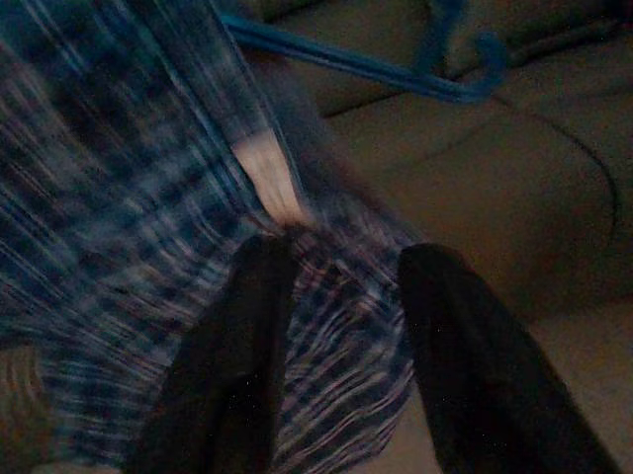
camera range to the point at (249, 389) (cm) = 6
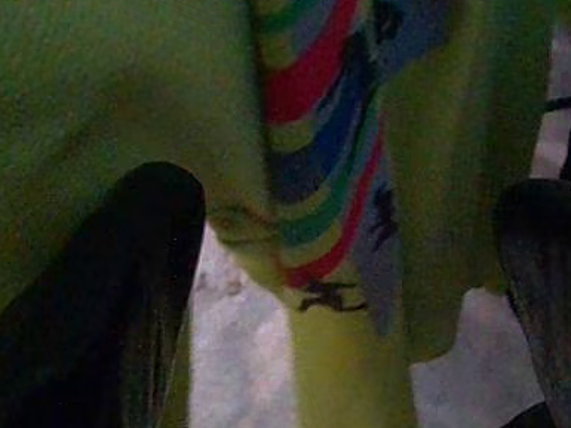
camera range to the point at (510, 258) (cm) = 10
